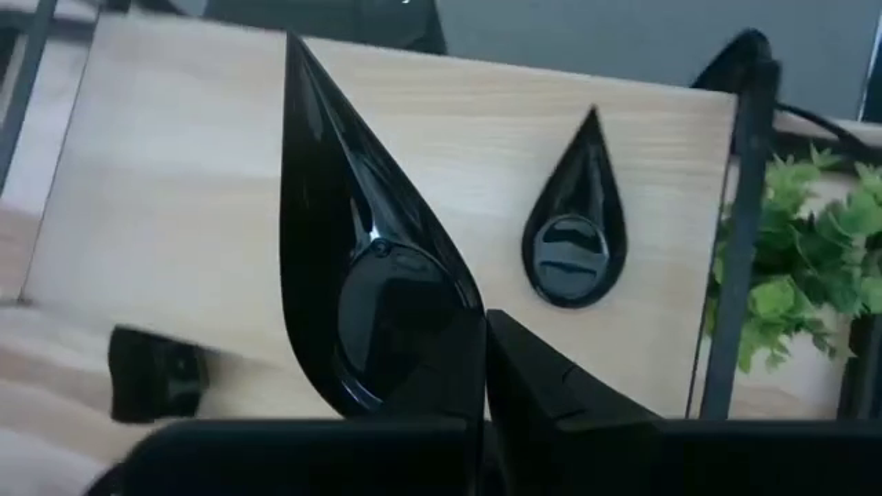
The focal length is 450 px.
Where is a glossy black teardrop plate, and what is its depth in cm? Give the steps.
Pixel: (573, 243)
Edges: (574, 138), (574, 307)
Apparent span = 307 - 138 = 169 px
True span ~ 8.7 cm
Depth = focal length * true span / apparent span = 450 * 8.7 / 169 = 23.2 cm
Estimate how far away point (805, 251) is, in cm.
23.9
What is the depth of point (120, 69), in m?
0.298
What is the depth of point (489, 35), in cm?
109.4
